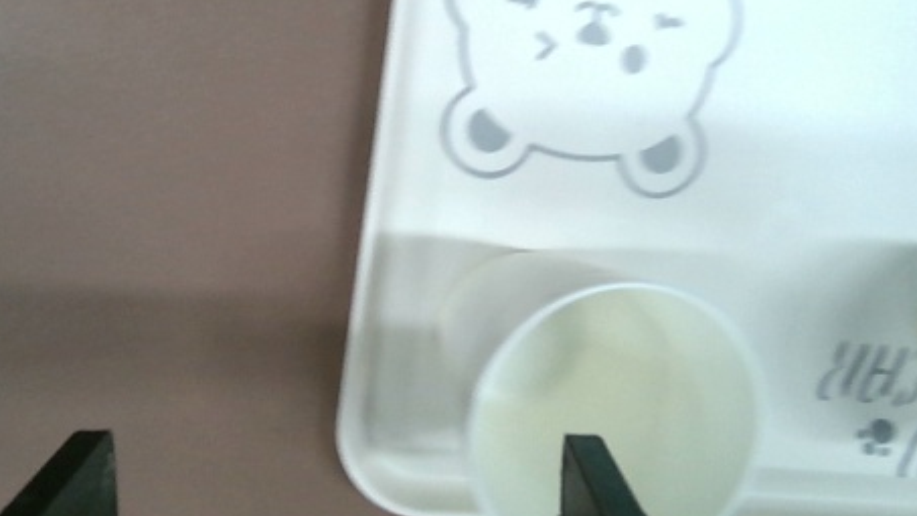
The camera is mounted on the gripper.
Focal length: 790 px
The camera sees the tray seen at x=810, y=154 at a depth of 0.277 meters.
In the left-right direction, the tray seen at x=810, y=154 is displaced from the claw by 0.161 meters right.
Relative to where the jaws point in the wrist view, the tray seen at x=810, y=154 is 0.062 meters up.
